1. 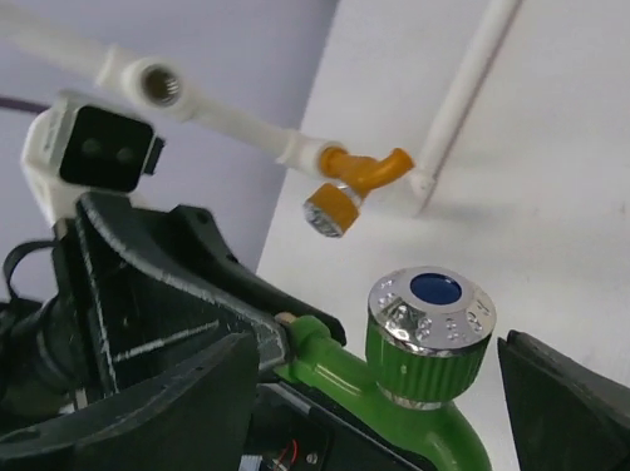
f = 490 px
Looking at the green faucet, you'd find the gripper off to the left in this shot.
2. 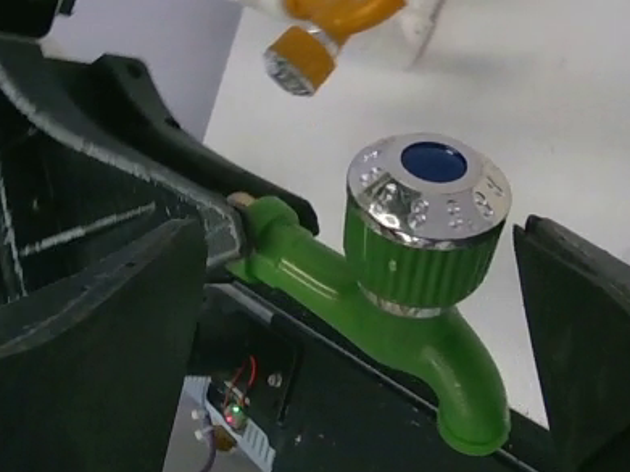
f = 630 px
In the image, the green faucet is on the right.
